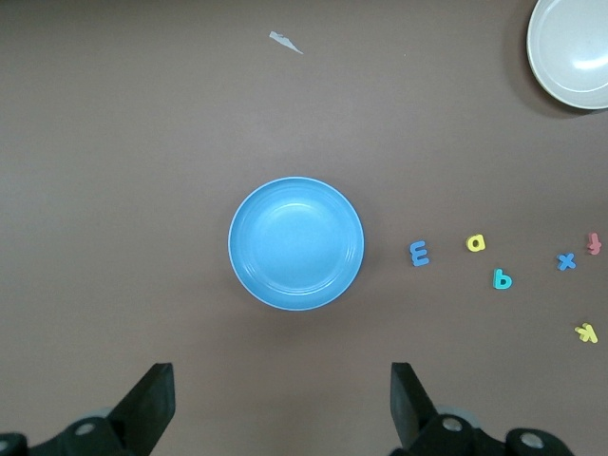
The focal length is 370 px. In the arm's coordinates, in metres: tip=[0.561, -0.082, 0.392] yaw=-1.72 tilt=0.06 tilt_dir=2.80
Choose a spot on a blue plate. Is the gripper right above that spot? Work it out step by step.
Blue plate: at (296, 230)
Where the gripper would land: (303, 235)
Offset right in the image ≈ -0.010 m
Offset up in the image ≈ 0.008 m
Image right, in the arm's axes = (cos(yaw), sin(yaw)) = (cos(-1.72), sin(-1.72)) = (-0.149, -0.989)
Image up, in the arm's axes = (-sin(yaw), cos(yaw)) = (0.989, -0.149)
Move = offset right × image right + offset up × image up = -0.010 × (-0.149, -0.989) + 0.008 × (0.989, -0.149) = (0.009, 0.009) m
New position = tip + move = (0.561, -0.082) + (0.009, 0.009) = (0.570, -0.073) m
Length of the move = √(0.009² + 0.009²) = 0.013 m
Lined up (within 0.02 m)? 0.013 < 0.02, so yes
